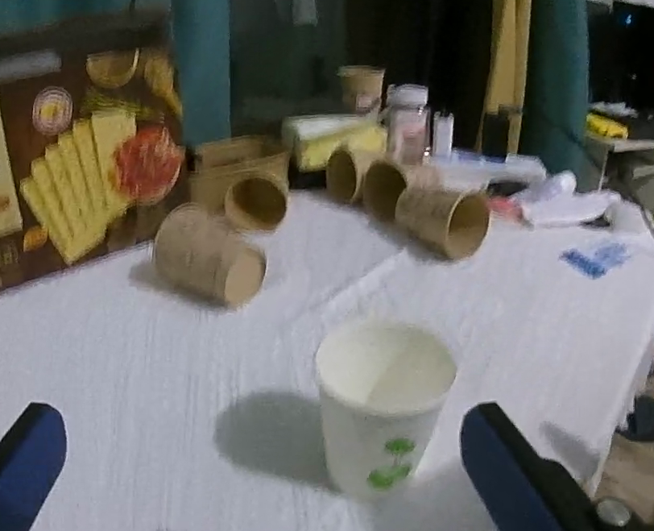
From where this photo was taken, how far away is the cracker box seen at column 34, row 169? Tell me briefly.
Estimated at 416 millimeters.
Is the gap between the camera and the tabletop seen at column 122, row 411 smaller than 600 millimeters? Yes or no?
yes
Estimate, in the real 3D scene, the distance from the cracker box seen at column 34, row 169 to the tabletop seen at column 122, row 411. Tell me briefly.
About 265 millimeters apart.
